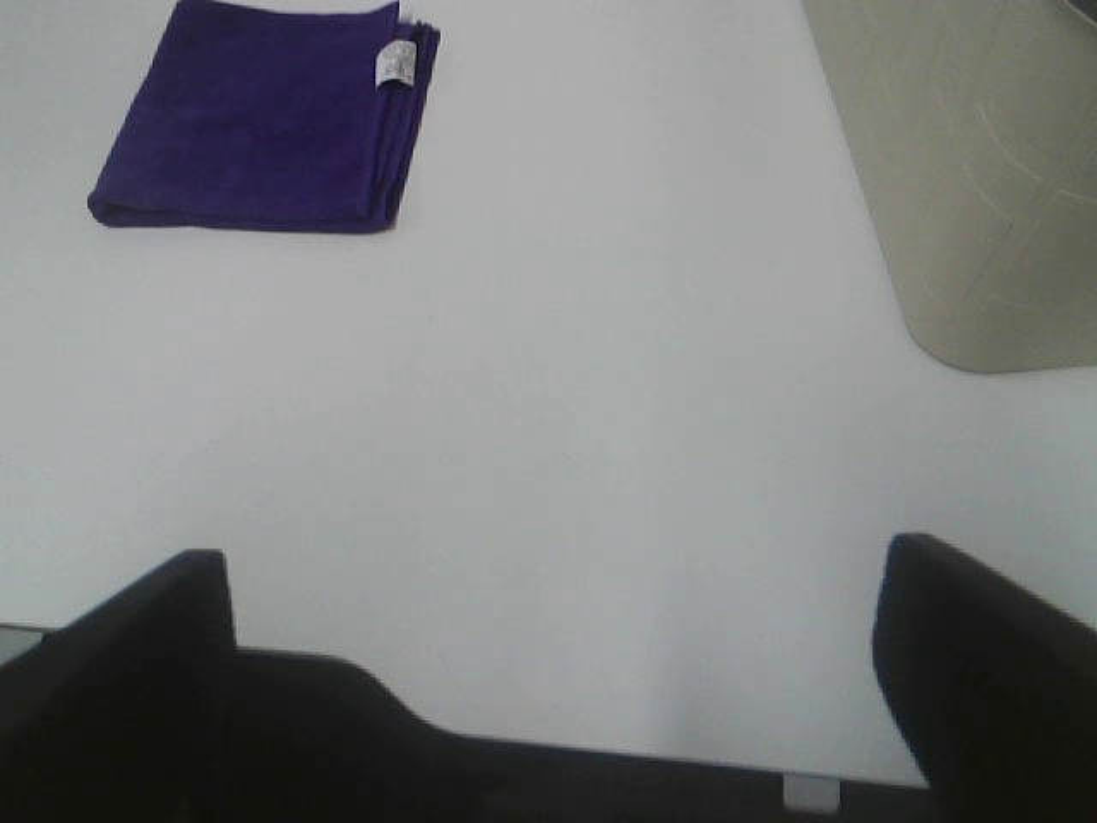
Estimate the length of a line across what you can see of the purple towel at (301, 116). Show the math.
Actual span ≈ 16.3 cm
Edges: (130, 112), (419, 119)
Apparent span = √((419 - 130)² + (119 - 112)²) = 289 px
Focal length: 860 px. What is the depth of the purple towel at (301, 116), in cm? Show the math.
Distance from the camera = focal length × actual span / apparent span = 860 × 16.3 / 289 = 48.5 cm
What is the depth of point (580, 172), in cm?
46.5
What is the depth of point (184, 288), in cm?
44.1
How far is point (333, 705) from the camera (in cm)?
34.4
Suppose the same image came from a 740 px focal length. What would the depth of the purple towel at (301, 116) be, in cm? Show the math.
Distance from the camera = focal length × actual span / apparent span = 740 × 16.3 / 289 = 41.7 cm
